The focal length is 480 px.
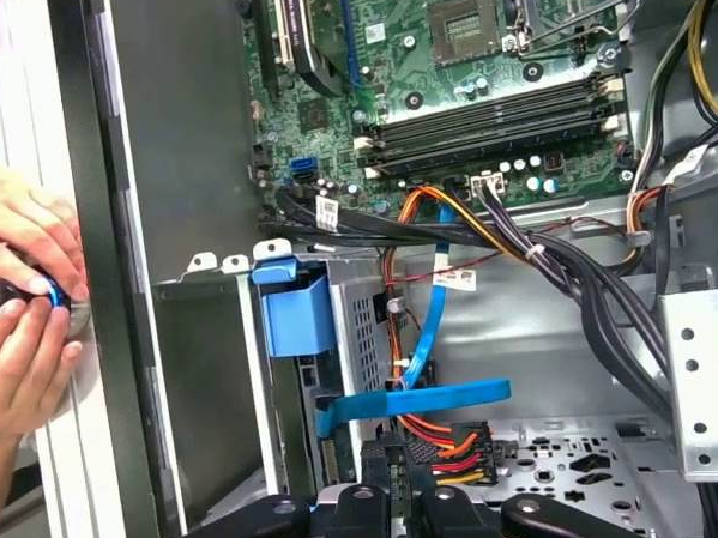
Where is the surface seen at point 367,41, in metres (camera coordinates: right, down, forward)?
(0.006, -0.154, 0.325)

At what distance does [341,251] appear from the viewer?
0.289 meters

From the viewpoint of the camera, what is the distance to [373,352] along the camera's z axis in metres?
0.234

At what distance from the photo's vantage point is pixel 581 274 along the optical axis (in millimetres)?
224

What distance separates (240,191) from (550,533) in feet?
0.895

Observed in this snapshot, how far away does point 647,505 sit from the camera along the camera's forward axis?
204 millimetres

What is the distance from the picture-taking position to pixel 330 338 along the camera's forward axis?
20.0 centimetres

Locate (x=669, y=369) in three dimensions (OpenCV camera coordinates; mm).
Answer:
(100, 32, 150)

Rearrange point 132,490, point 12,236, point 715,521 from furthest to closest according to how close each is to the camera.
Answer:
point 12,236 → point 132,490 → point 715,521

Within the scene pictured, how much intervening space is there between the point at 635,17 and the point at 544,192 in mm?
107

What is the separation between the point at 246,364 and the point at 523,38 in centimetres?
26.5

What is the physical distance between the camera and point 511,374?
12.53 inches

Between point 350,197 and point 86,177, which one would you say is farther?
point 350,197

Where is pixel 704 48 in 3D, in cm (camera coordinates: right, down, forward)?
(19.9, -12.7, 27.1)

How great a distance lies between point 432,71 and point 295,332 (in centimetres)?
20.9

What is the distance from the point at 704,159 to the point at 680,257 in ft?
0.147

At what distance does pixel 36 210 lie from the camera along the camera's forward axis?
40.0cm

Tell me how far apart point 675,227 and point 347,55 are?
8.54 inches

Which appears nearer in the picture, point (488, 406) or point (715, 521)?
point (715, 521)

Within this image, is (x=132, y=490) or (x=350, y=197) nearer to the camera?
(x=132, y=490)

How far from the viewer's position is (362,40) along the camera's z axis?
326mm

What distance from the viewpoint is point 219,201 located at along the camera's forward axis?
28.8 centimetres

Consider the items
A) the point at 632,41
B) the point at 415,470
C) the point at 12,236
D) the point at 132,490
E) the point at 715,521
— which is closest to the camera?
the point at 415,470
